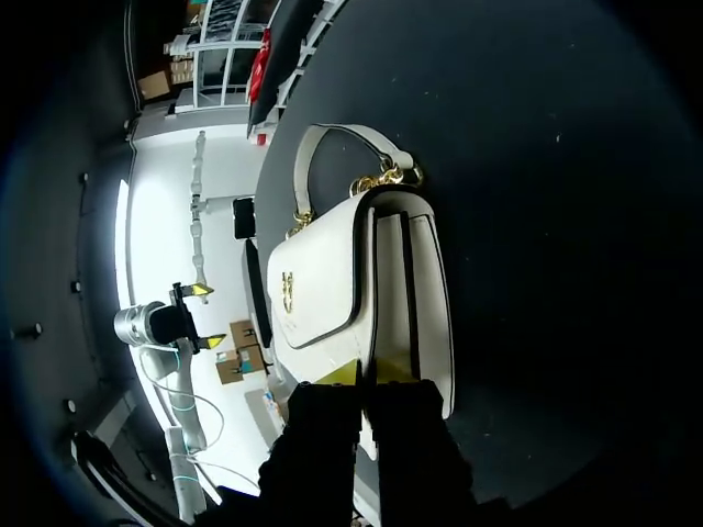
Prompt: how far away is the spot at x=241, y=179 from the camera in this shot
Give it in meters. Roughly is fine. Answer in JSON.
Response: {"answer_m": 2.7}

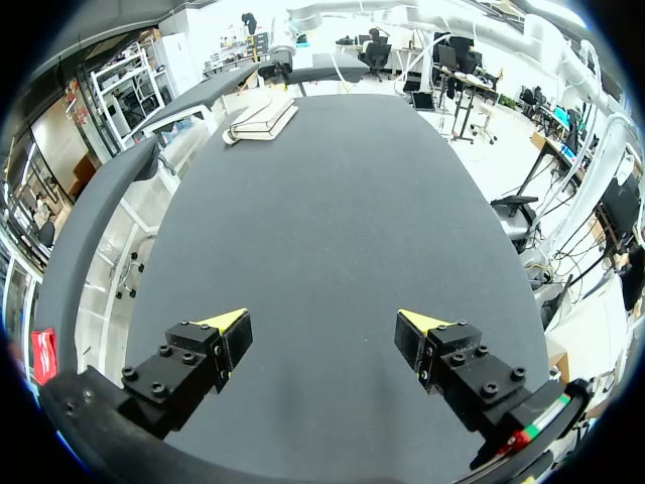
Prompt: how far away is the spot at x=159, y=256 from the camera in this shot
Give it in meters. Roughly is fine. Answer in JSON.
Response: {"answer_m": 0.3}

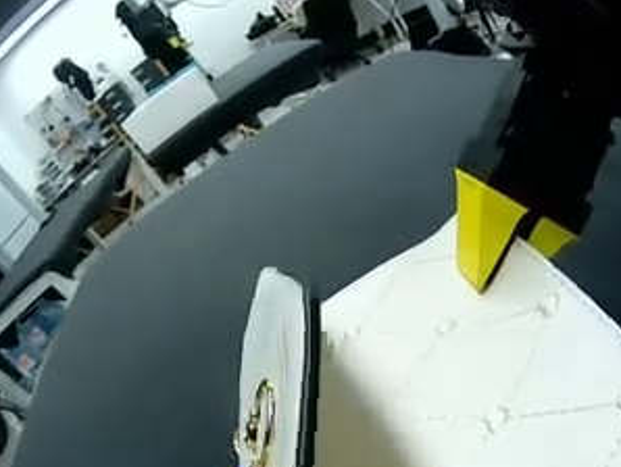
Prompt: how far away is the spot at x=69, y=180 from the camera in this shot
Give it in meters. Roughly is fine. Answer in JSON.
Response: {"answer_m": 4.7}

